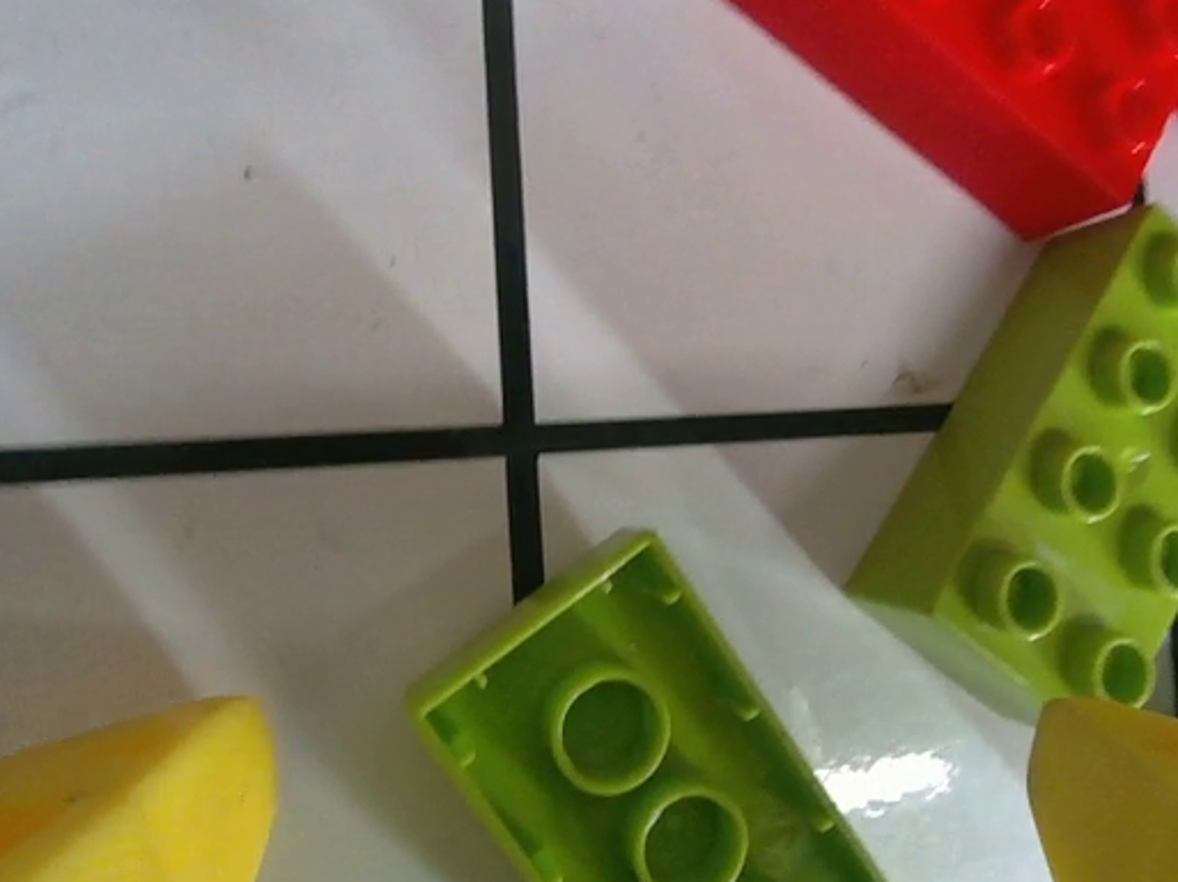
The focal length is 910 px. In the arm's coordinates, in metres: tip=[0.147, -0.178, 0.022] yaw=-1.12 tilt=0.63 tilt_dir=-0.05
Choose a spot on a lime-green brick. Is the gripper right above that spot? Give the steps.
Lime-green brick: pixel (602, 729)
Spot straight below the gripper: (633, 730)
Offset right in the image ≈ -0.003 m
Offset up in the image ≈ -0.001 m
Image right, in the arm's axes = (cos(yaw), sin(yaw)) = (cos(-1.12), sin(-1.12)) = (0.436, -0.900)
Image up, in the arm's axes = (-sin(yaw), cos(yaw)) = (0.900, 0.436)
Move = offset right × image right + offset up × image up = -0.003 × (0.436, -0.900) + (-0.001) × (0.900, 0.436) = (-0.002, 0.002) m
Target = tip + move = (0.147, -0.178) + (-0.002, 0.002) = (0.145, -0.176) m
Length of the move = √((-0.002)² + 0.002²) = 0.003 m
Lined up (within 0.02 m)? 0.003 < 0.02, so yes
